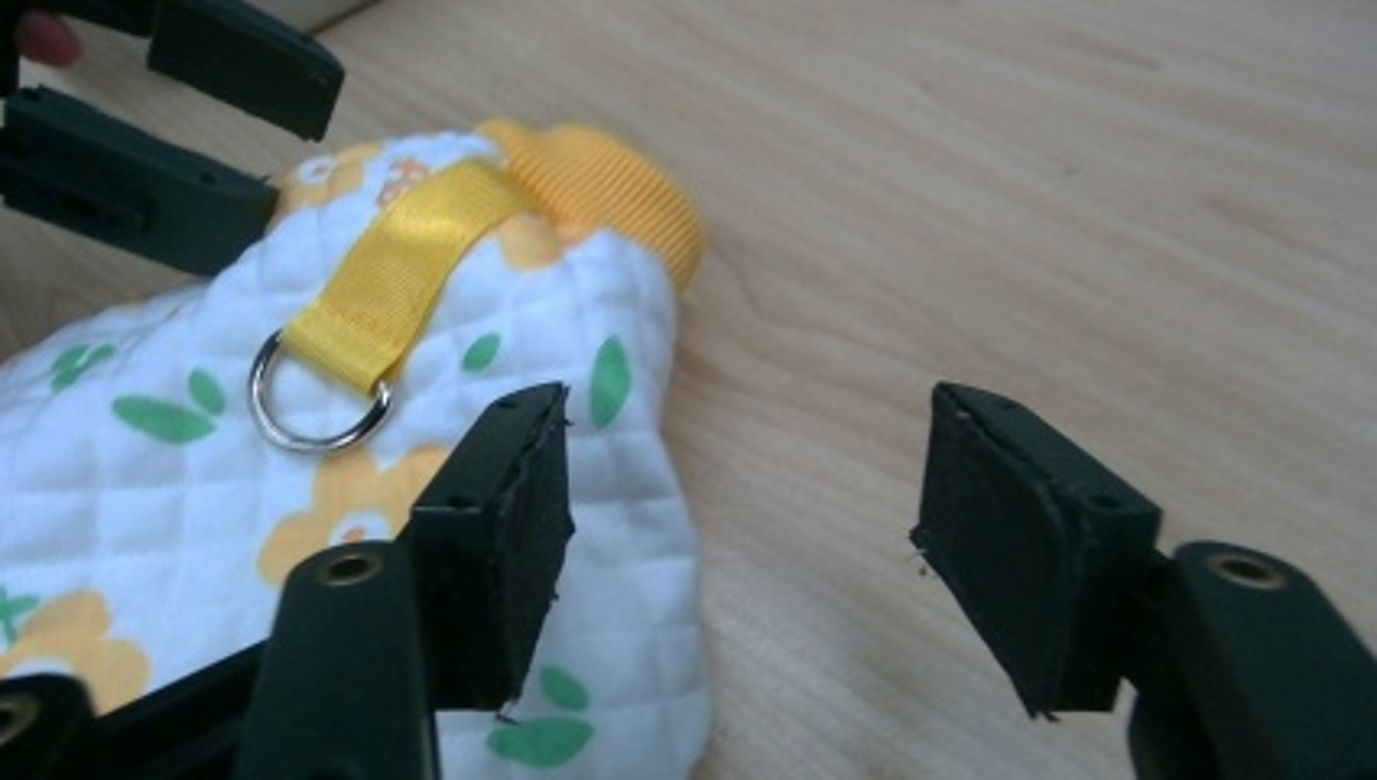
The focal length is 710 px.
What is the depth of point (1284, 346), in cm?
16.1
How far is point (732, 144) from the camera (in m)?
0.22
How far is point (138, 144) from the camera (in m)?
0.12
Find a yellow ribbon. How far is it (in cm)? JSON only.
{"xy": [352, 333], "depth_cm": 11.4}
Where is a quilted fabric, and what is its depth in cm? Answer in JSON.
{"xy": [164, 515], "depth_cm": 10.7}
